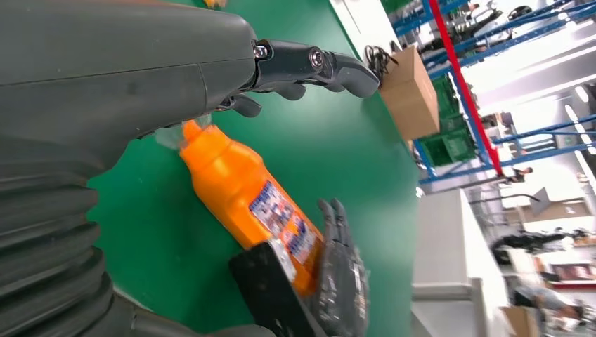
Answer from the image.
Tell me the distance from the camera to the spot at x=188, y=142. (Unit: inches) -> 11.4 inches.
